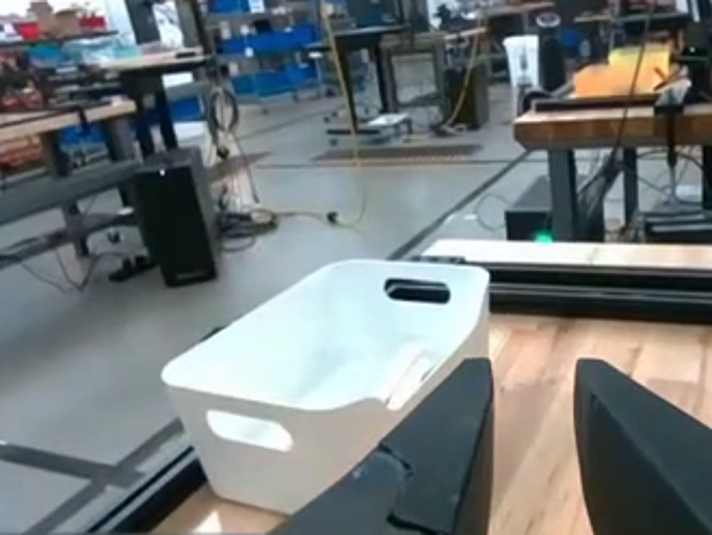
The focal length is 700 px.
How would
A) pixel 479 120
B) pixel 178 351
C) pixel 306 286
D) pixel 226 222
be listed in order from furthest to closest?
pixel 479 120 > pixel 226 222 > pixel 178 351 > pixel 306 286

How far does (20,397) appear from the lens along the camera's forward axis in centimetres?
270.5

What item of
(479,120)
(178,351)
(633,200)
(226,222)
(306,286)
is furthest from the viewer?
(479,120)

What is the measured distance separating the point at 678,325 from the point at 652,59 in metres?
1.704

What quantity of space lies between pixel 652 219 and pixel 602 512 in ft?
8.984

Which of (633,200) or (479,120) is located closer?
(633,200)

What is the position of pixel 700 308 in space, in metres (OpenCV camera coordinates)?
(0.272, 0.033, 0.519)

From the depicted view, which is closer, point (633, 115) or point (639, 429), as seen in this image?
point (639, 429)

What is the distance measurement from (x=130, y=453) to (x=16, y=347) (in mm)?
1210

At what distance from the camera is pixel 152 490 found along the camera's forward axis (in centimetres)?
42.5

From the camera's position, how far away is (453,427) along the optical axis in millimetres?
78

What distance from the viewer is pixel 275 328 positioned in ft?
1.644

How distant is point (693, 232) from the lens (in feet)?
7.804

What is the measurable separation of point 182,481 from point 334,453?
122 millimetres

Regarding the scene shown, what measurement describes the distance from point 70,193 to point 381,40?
2.907 metres

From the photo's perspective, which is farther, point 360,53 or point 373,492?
point 360,53

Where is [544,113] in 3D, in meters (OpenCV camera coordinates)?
(0.448, -0.366, 1.623)

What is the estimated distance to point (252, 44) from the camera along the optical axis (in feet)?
18.334

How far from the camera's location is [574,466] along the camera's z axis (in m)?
0.393

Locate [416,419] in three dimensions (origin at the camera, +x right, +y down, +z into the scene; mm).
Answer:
(7, 17, 81)

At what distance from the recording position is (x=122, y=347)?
9.747ft

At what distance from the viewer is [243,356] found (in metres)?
0.471

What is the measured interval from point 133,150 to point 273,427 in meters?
3.886
